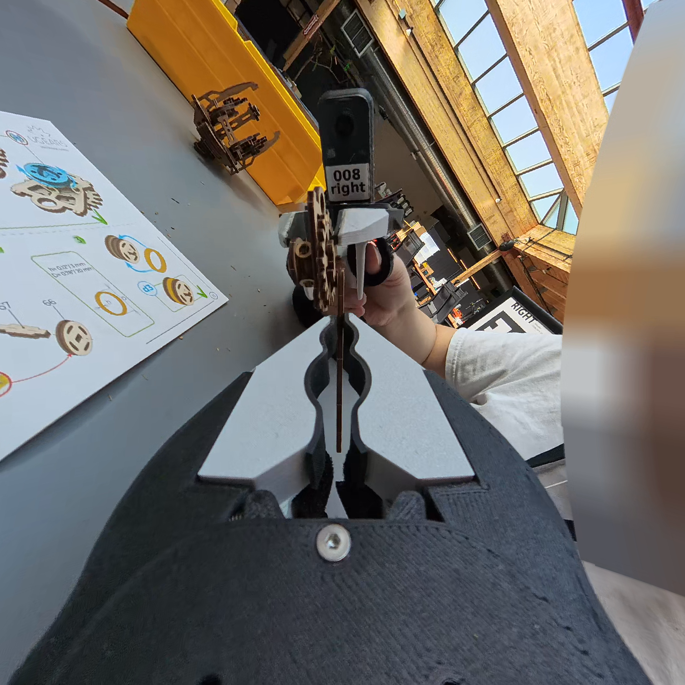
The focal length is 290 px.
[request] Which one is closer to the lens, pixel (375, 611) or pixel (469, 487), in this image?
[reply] pixel (375, 611)
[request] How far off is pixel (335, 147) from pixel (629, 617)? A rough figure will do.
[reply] about 17 inches
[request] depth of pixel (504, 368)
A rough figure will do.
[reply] about 16 inches
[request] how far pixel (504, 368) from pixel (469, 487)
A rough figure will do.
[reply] about 15 inches
